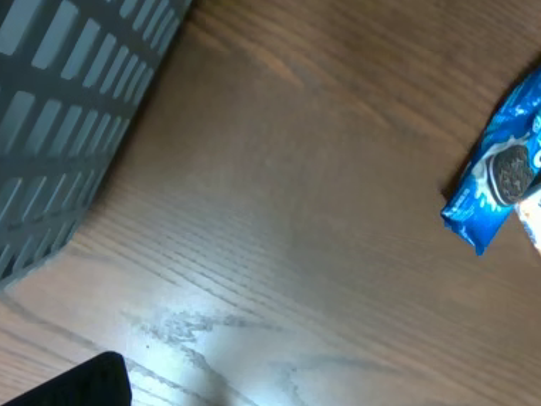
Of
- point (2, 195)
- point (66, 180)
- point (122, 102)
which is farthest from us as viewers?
point (122, 102)

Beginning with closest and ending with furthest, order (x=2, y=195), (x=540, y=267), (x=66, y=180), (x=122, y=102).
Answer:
(x=2, y=195) → (x=66, y=180) → (x=122, y=102) → (x=540, y=267)

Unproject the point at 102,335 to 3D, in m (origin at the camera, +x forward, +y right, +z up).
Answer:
(0.380, -0.128, -0.104)

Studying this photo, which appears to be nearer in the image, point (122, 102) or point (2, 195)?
point (2, 195)

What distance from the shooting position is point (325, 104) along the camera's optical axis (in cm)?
36.0

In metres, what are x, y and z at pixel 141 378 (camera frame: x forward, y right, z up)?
(0.381, -0.100, -0.139)

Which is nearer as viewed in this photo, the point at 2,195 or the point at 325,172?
the point at 2,195

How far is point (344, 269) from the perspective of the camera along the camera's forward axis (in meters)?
0.368

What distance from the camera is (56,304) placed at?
380mm

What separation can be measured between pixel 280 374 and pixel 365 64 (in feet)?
0.844

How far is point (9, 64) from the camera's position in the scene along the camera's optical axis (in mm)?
169

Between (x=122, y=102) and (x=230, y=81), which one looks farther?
(x=230, y=81)

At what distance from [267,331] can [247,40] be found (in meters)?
0.227

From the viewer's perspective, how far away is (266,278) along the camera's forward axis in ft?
1.217

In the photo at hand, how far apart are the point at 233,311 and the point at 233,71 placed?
18.6 centimetres

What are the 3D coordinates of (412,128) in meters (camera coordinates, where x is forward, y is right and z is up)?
(0.358, 0.113, 0.060)

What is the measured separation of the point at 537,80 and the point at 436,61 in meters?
0.079

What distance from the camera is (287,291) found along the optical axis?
371mm

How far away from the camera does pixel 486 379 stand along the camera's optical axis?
36.8 centimetres

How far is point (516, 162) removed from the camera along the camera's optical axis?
32.0 centimetres

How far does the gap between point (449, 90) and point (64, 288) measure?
33.7 centimetres

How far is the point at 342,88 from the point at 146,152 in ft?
0.516

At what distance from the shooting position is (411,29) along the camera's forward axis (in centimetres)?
35.2
